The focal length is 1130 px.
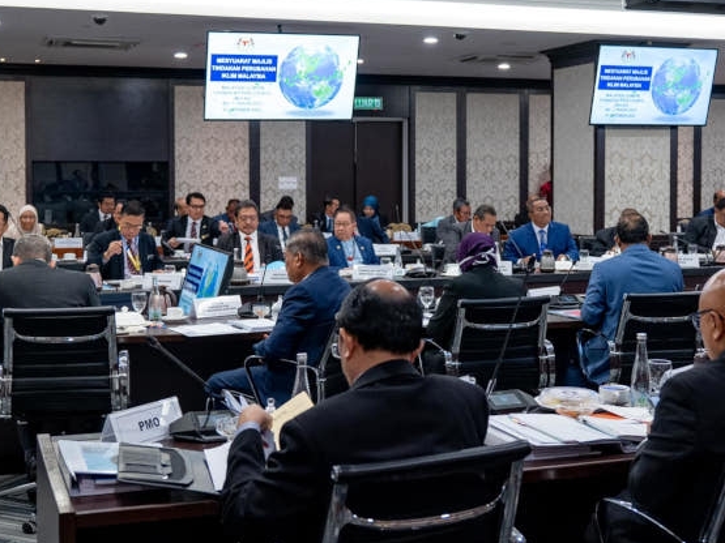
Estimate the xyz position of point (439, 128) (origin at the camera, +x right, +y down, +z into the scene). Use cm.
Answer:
(106, -196, 1547)

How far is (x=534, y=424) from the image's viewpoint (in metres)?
2.98

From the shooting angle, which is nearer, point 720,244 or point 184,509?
point 184,509

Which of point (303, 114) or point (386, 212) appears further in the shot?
point (386, 212)

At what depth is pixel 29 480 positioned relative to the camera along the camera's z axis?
17.2 feet

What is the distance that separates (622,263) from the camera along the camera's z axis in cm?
546

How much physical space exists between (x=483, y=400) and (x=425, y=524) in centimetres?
34

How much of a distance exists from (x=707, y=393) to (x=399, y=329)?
0.65m

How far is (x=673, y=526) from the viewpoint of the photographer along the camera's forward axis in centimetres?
240

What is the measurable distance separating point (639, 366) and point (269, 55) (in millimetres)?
6925

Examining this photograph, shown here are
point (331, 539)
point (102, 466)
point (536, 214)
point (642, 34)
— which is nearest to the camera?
point (331, 539)

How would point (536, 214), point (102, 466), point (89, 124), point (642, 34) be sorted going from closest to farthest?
point (102, 466), point (536, 214), point (642, 34), point (89, 124)

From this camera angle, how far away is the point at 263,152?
48.7ft

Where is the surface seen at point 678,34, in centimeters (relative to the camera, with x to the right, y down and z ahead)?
(305, -229, 1080)

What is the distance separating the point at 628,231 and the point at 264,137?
9652mm

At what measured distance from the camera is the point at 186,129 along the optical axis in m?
14.5

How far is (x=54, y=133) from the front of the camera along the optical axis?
14.0m

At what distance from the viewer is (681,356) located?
5.27m

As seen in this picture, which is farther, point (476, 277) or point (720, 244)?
point (720, 244)

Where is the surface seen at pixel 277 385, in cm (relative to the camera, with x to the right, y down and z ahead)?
(-35, 47, 468)

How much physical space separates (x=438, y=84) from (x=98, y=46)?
16.8 feet

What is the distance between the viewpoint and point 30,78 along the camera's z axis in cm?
1382

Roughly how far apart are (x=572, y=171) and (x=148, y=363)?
23.4ft
